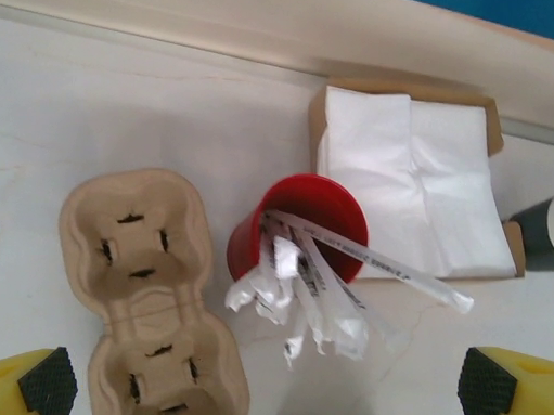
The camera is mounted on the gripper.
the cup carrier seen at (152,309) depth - 11.8 inches.
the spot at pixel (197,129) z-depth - 17.6 inches.
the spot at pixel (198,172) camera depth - 17.1 inches.
